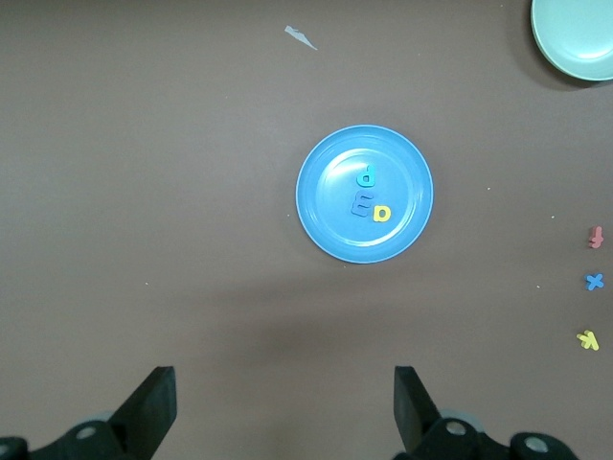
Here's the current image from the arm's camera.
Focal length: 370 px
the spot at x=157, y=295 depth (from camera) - 56 centimeters.
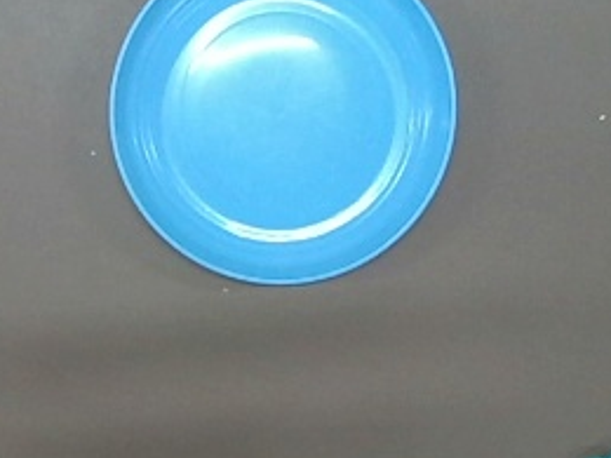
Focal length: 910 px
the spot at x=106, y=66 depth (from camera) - 53 centimeters.
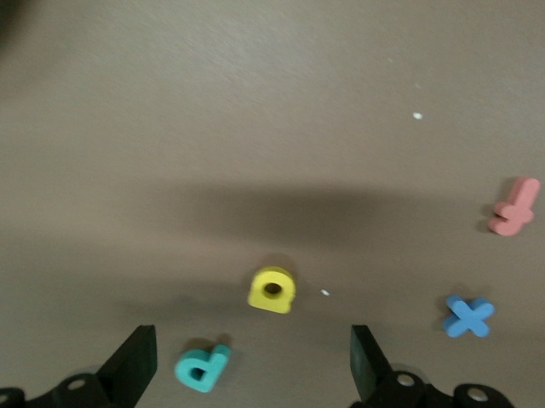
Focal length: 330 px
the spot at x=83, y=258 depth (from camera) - 19 centimeters.
